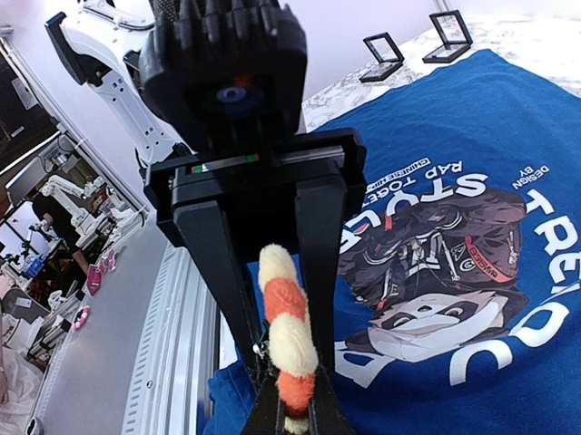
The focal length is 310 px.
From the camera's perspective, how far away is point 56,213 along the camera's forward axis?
2.722 m

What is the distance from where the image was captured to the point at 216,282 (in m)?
0.112

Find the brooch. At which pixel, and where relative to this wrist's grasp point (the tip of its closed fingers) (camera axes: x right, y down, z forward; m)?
(286, 317), offset (-0.003, -0.026, -0.015)

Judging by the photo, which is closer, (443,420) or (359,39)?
(443,420)

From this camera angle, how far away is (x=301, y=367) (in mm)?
70

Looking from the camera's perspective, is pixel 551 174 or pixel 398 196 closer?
pixel 551 174

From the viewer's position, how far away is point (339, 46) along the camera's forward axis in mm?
691

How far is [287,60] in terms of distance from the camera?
61 millimetres

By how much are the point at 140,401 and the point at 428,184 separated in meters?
0.386

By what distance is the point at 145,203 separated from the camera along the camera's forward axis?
831 mm

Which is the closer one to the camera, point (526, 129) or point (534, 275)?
point (534, 275)

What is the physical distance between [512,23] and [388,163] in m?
0.471

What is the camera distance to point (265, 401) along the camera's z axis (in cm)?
6.9

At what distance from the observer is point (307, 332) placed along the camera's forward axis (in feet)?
0.248

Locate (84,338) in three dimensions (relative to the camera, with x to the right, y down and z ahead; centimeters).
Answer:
(-42.4, 25.1, 50.2)

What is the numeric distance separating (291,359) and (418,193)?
0.759ft

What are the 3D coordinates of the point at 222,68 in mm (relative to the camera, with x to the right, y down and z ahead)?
(-14, -31, 59)

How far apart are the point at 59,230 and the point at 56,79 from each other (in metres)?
3.022
